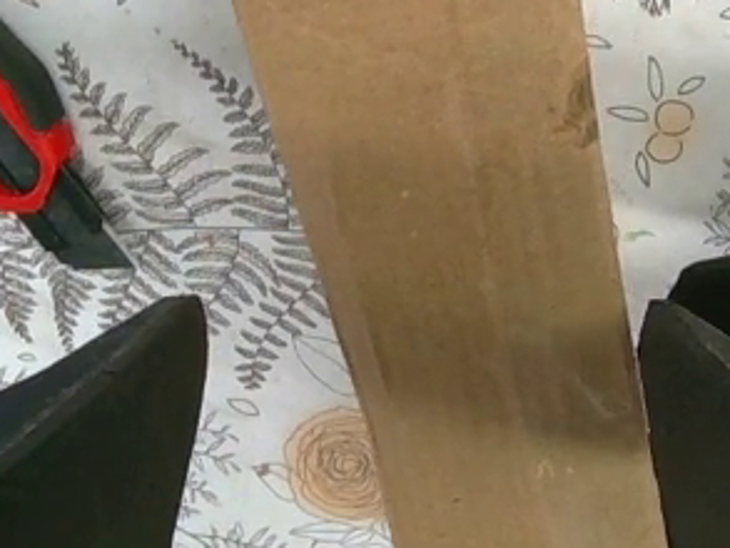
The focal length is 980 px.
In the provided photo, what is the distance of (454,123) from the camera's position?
0.466ft

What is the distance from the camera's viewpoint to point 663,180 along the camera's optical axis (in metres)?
0.244

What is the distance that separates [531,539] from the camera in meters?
0.172

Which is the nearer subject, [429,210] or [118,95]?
[429,210]

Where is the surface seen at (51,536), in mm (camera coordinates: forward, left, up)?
(95, 29, -24)

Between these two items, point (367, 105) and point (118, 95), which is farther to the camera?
point (118, 95)

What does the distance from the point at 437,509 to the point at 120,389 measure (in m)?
0.078

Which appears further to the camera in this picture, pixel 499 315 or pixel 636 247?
pixel 636 247

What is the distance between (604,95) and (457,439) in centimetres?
10.8

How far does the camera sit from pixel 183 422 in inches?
5.61

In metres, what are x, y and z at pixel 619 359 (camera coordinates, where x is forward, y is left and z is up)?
(0.159, -0.042, -0.014)

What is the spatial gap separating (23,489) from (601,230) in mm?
93

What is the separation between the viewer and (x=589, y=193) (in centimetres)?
14.6

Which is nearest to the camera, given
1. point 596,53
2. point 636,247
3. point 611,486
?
point 611,486

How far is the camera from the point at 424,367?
0.162m

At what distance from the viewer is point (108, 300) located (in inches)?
10.84

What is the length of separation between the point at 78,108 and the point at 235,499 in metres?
0.124

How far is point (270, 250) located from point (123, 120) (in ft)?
0.165

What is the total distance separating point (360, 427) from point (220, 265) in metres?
0.062

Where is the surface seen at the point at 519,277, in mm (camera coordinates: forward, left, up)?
(153, -24, 0)

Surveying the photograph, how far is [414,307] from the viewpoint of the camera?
15.6 centimetres

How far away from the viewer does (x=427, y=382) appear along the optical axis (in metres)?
0.163

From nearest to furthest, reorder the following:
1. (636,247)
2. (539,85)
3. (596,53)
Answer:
(539,85), (596,53), (636,247)
